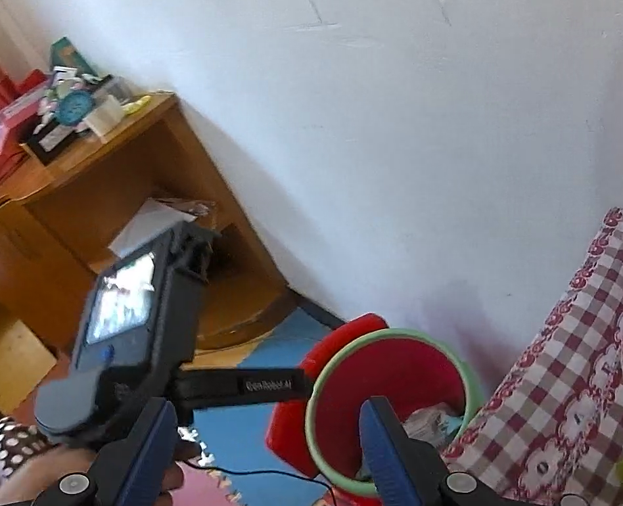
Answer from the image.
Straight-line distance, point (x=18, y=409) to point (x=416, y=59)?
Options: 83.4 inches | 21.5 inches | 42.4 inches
83.4 inches
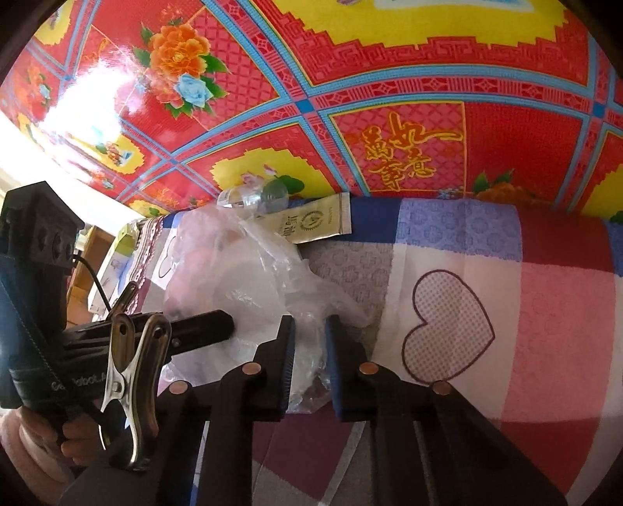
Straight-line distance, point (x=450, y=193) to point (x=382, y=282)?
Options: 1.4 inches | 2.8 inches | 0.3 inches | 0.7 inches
2.8 inches
